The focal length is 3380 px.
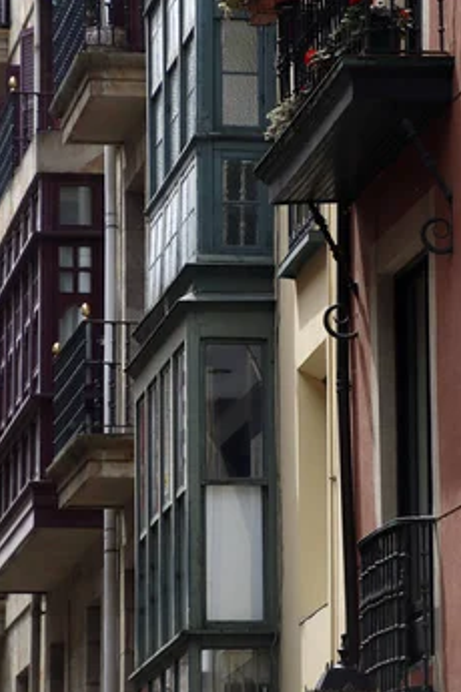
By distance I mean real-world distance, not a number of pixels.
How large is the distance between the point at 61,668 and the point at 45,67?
22.5ft

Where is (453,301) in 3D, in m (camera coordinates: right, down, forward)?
(1.26, -0.25, 19.09)

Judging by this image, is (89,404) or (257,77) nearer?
(257,77)

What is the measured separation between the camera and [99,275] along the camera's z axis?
3405 centimetres

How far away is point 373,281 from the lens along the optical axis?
21094 millimetres

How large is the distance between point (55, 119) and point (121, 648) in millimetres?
6669

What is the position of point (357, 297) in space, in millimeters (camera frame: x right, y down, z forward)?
(812, -307, 21598)

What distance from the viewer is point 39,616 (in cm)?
3677

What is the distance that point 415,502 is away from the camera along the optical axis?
20542 mm

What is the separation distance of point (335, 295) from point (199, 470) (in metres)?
2.81

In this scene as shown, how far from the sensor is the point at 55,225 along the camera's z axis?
34202mm

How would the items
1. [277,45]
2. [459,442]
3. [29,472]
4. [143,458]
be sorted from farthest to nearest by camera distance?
[29,472] → [143,458] → [277,45] → [459,442]

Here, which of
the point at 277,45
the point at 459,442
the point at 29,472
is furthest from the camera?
the point at 29,472

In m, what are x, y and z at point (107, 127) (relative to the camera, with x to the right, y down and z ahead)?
(-1.15, -2.04, 31.59)

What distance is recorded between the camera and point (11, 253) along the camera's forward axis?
37.0 m

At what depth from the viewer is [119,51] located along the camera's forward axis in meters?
30.6

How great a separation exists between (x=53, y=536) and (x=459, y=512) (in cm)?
1490

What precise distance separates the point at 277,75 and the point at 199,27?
2.12m

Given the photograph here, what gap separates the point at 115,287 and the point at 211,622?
26.7 feet

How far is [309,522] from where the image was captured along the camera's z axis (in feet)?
78.6

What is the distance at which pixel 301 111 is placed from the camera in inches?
804
